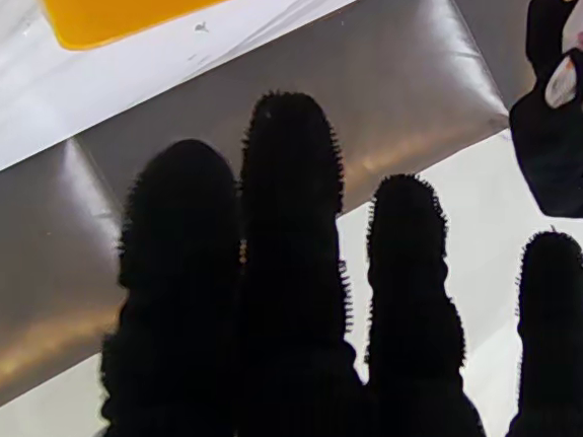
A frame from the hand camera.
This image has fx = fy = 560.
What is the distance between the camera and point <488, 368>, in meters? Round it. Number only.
0.54
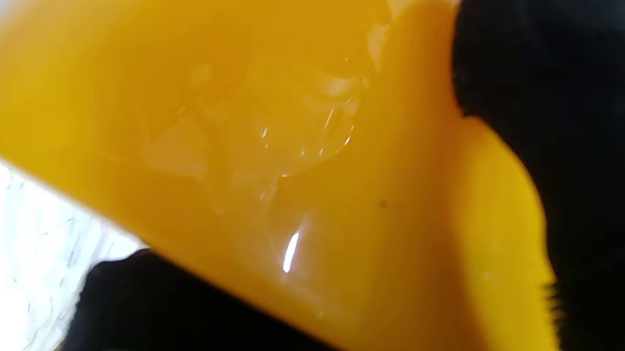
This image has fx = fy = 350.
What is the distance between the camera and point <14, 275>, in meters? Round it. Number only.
0.28
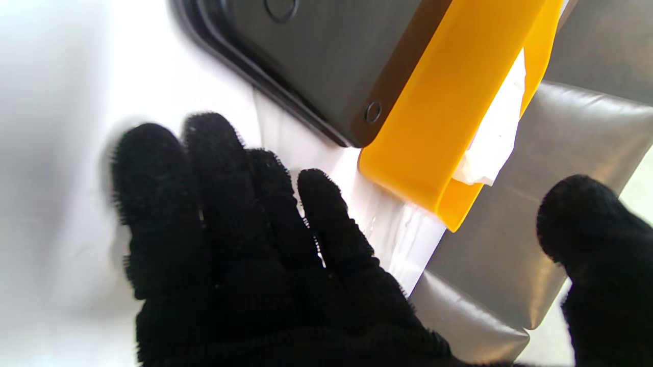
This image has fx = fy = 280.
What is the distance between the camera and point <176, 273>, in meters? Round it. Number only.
0.08
